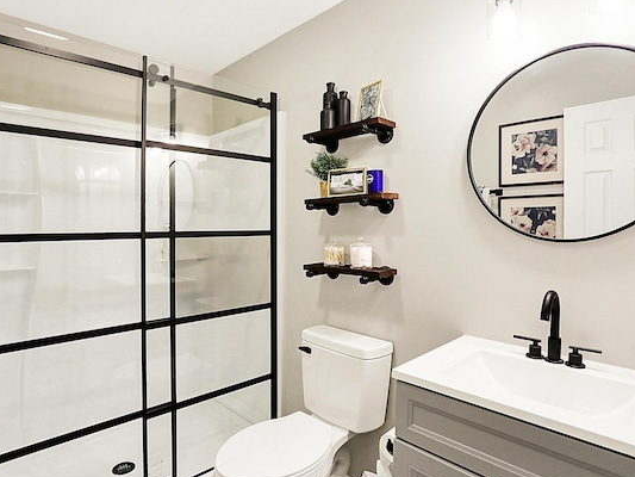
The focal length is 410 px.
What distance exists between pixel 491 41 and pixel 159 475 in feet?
7.83

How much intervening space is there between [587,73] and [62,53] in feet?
6.37

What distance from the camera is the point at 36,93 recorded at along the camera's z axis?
5.21ft

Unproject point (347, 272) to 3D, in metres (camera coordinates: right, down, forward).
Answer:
(0.13, 0.16, 1.87)

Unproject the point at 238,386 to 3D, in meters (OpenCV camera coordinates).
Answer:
(-0.45, 0.85, 2.30)

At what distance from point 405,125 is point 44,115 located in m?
1.51

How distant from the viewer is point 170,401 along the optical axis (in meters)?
2.00

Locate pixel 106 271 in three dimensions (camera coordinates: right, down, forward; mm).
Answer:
(-957, 149, 1795)

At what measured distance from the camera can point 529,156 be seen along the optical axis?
57.0 inches

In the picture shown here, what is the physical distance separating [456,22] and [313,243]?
3.97ft

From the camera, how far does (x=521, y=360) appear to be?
1.35 metres

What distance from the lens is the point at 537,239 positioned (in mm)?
1440

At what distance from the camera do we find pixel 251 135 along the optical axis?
91.9 inches

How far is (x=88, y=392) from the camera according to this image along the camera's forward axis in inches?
69.2

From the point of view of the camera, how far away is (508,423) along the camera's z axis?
1035 mm

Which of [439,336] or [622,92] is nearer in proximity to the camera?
[622,92]

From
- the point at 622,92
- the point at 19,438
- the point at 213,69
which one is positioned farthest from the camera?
the point at 213,69

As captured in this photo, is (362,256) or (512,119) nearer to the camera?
(512,119)

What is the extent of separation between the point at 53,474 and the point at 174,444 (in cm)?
53

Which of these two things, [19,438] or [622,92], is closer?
[622,92]

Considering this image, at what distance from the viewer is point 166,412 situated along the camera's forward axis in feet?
6.51

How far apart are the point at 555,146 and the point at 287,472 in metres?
1.47

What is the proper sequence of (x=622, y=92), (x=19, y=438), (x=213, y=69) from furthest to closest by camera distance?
(x=213, y=69) > (x=19, y=438) > (x=622, y=92)
